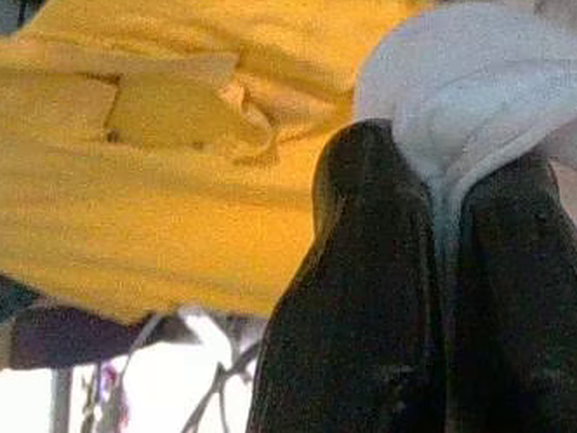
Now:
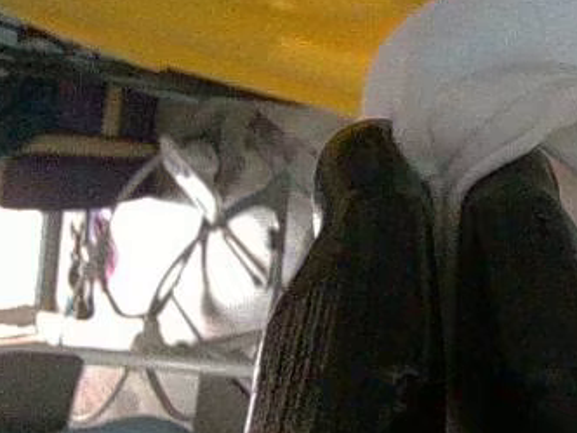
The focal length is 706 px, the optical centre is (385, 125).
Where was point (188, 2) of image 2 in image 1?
[191, 158]
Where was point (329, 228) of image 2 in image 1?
on the gripper
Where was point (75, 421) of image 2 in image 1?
out of view
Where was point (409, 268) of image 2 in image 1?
on the gripper
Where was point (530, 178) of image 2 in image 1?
on the gripper
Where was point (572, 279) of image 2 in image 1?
on the gripper
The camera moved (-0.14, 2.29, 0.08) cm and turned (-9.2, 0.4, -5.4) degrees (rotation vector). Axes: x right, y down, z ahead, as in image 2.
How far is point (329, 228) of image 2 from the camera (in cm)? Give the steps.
In image 1: it moves with the camera, so can't triangulate
Depth by eye ≈ 7.2 cm
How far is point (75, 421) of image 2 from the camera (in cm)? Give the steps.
In image 1: out of view, so can't triangulate
Depth by eye ≈ 88.5 cm
